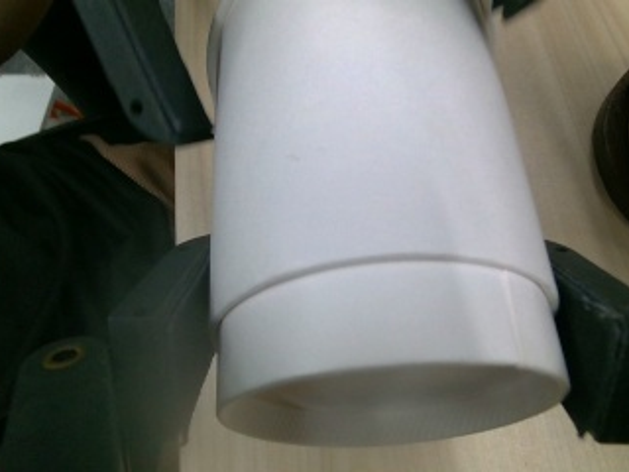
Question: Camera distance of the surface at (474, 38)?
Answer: Somewhere near 80 mm.

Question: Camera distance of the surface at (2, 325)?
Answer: Somewhere near 213 mm.

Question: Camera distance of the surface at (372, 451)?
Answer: Somewhere near 162 mm.

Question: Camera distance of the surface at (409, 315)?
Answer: Somewhere near 52 mm.

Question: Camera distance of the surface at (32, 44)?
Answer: Somewhere near 364 mm.

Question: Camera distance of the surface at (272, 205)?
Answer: Somewhere near 62 mm.

